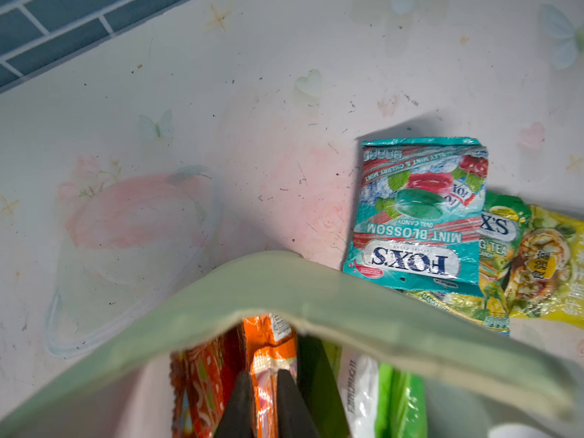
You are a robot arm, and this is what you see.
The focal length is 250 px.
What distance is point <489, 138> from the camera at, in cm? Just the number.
34.7
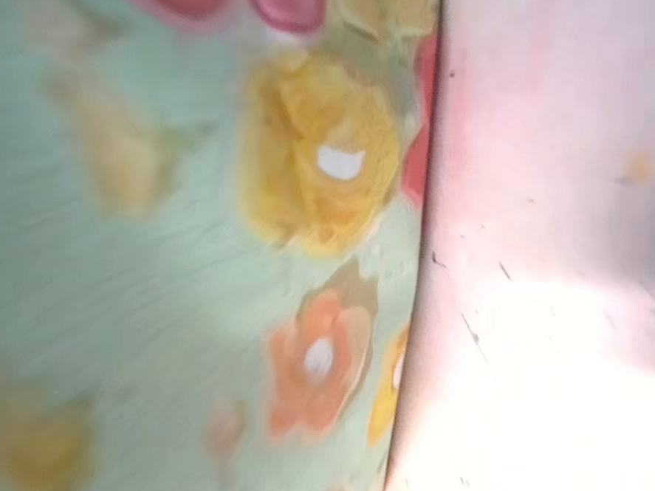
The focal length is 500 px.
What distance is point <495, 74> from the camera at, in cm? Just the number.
11.7
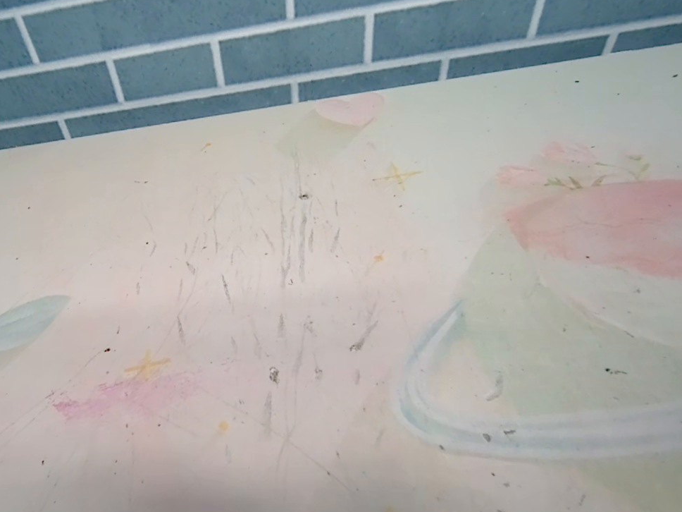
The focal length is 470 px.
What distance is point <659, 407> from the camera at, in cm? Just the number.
21.3
